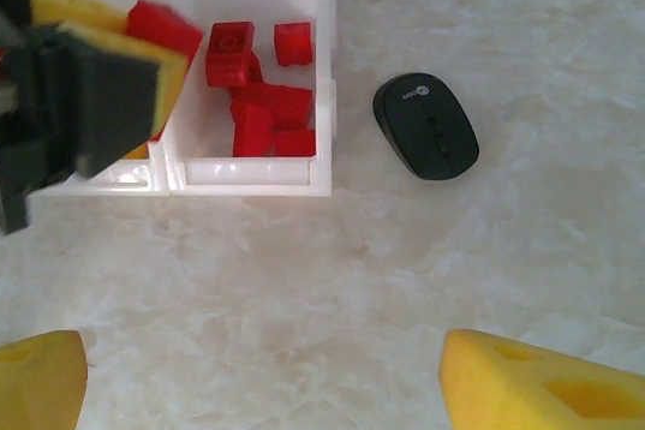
The Euclidean distance from the tray @ (x=250, y=174) to the black mouse @ (x=428, y=126) measures 13.6 centimetres.
The black mouse measures 6.0 centimetres across.
In real life, the black mouse is about 9.0 centimetres long.
The estimated depth of the black mouse from the camera is 34.9 centimetres.
